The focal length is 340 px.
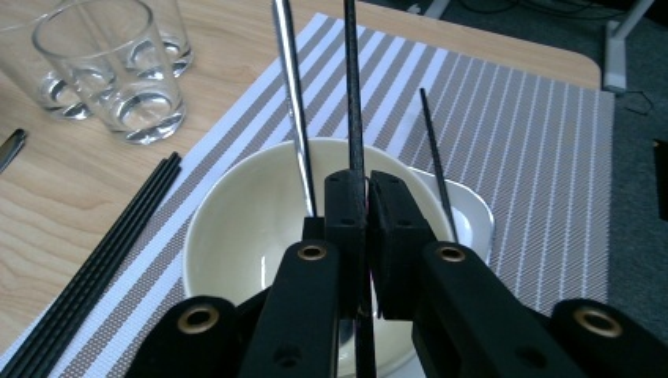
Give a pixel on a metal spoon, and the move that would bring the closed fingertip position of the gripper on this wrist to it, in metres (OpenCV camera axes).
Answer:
(292,87), offset (-0.030, -0.060, 0.068)

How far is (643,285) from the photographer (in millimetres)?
850

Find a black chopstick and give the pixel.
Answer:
(352, 87)

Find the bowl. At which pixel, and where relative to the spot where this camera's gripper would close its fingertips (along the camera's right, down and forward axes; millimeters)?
[237,229], offset (-61, 15, 73)

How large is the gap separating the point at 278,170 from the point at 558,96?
0.273m

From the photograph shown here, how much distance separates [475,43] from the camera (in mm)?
353

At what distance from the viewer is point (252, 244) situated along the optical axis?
20.0 centimetres

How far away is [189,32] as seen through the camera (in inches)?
14.31

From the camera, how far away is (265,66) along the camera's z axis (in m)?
0.331

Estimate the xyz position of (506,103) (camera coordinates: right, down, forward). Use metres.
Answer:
(0.154, -0.076, 0.303)

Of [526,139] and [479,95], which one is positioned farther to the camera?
[479,95]

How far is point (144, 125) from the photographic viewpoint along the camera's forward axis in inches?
10.27

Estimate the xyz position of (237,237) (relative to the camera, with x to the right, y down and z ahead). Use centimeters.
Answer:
(-5.2, 2.6, 18.6)

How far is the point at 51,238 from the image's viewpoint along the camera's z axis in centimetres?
22.9

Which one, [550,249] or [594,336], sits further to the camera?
[550,249]

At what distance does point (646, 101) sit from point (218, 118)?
61.73 inches

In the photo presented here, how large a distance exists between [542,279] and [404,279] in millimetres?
182

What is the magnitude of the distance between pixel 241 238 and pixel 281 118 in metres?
0.133

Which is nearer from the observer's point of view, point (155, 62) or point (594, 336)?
point (594, 336)

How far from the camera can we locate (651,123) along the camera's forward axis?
1165mm
